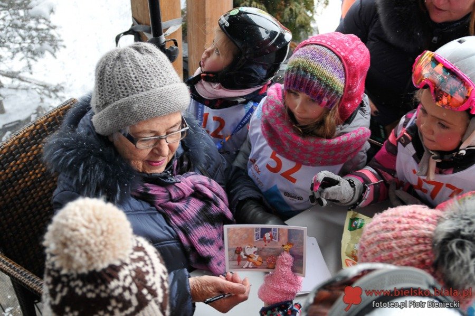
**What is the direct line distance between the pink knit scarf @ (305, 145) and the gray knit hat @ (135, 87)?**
55 cm

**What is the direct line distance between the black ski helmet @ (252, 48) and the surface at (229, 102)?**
24 cm

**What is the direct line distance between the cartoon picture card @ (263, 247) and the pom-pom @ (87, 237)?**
54 cm

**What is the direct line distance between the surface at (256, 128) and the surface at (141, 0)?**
75 cm

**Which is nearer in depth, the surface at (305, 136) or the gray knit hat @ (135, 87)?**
the gray knit hat @ (135, 87)

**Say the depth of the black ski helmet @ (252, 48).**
179 cm

